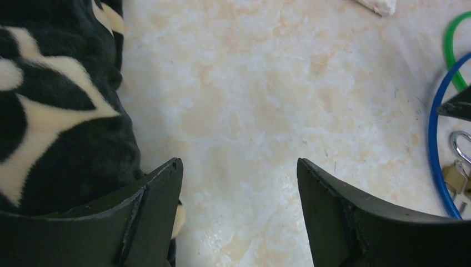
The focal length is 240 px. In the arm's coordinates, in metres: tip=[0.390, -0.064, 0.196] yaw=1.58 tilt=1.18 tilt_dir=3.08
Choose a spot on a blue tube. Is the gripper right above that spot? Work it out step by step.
Blue tube: at (439, 179)
Spot straight below the gripper: (216, 187)
Gap right in the picture ≈ 0.361 m
Gap up in the picture ≈ 0.021 m
Picture right, in the arm's axes = (cos(yaw), sin(yaw)) = (cos(1.58), sin(1.58)) = (-0.009, 1.000)
Picture up, in the arm's axes = (-sin(yaw), cos(yaw)) = (-1.000, -0.009)
Move = gap right · picture right + gap up · picture up = 0.361 · (-0.009, 1.000) + 0.021 · (-1.000, -0.009) = (-0.024, 0.361) m
Goal = tip + move = (0.390, -0.064) + (-0.024, 0.361) = (0.366, 0.297) m
Distance to move = √((-0.024)² + 0.361²) = 0.362 m
Lined up (within 0.02 m)? 0.362 ≥ 0.02, so no
